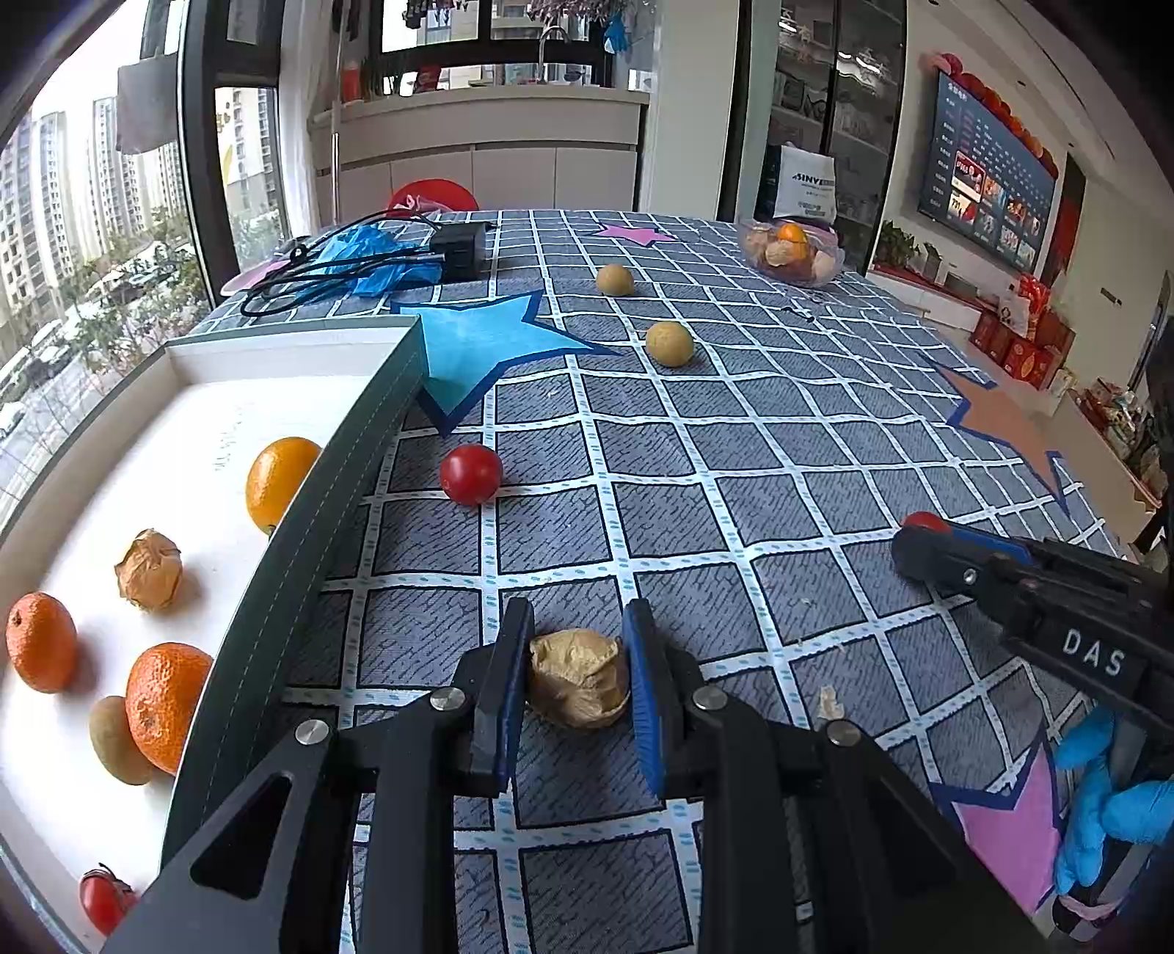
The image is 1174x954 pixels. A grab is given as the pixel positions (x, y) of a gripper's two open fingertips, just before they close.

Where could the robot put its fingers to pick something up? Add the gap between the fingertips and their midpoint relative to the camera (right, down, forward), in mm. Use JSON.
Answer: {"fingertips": [[414, 527], [539, 457]], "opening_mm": 54, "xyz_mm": [-34, -4, 159]}

